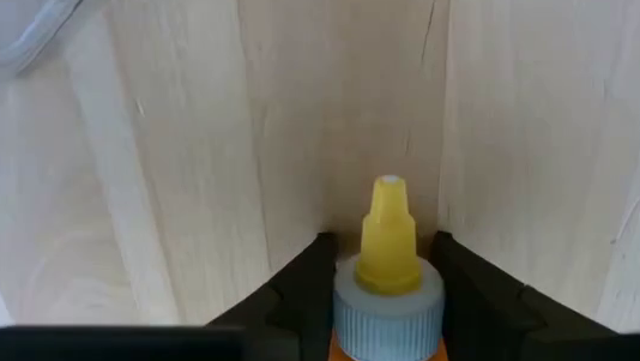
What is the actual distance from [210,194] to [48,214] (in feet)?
0.14

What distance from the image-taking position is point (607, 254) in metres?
0.08

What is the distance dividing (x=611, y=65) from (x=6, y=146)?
130 millimetres

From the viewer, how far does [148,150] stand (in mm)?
89

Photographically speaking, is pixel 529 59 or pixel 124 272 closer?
pixel 529 59

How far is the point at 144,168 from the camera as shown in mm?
90

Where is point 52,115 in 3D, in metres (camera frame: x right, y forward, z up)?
(-0.058, 0.088, 0.014)

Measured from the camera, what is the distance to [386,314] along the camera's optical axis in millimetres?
78

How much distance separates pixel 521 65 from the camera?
0.07 meters

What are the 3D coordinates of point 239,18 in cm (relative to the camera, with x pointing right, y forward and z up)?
(-1.5, 7.6, 3.1)

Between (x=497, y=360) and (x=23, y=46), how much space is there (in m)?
0.11

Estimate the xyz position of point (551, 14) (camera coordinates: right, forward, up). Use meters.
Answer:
(0.043, 0.068, 0.030)

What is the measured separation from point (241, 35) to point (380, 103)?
31mm

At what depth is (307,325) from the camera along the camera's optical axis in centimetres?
6.4

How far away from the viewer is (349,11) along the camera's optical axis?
0.07 meters

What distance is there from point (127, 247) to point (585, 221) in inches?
4.29

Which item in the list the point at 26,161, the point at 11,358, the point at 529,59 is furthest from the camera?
the point at 26,161

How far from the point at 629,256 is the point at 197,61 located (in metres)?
0.10

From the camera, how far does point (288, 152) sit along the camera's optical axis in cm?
8.5

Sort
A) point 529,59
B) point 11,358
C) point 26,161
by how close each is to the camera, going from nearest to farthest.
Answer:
1. point 11,358
2. point 529,59
3. point 26,161

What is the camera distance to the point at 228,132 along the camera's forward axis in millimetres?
85

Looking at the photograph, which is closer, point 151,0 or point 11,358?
point 11,358
